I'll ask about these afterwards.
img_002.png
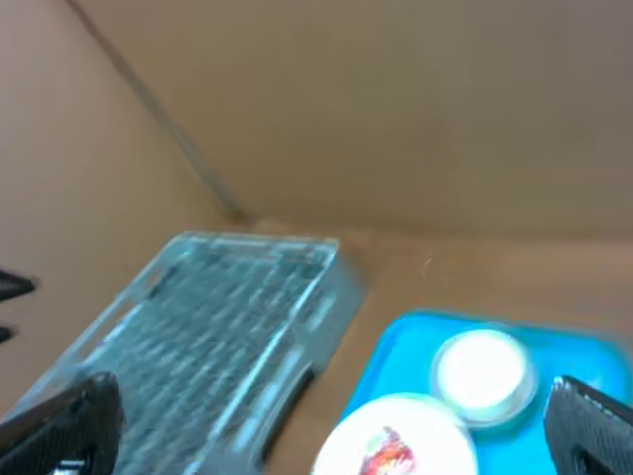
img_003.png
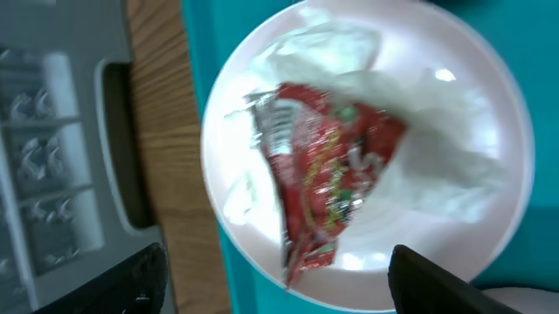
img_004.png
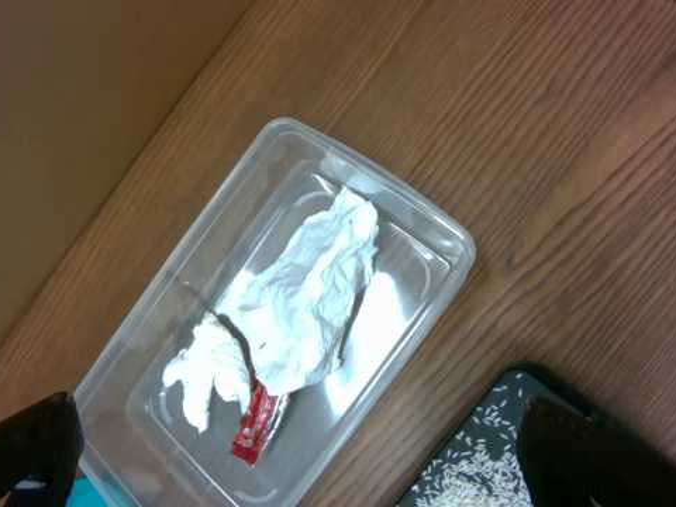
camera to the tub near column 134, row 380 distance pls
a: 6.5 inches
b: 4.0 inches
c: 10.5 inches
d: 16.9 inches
d
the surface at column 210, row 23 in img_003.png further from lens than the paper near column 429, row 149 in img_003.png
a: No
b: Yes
b
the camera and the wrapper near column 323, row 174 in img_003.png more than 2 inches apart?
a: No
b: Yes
b
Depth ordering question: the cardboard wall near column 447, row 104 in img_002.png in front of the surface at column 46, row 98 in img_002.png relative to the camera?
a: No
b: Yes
b
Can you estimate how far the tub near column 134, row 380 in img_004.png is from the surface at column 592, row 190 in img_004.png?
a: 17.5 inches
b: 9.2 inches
a
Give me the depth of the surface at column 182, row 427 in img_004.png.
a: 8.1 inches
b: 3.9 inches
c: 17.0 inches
c
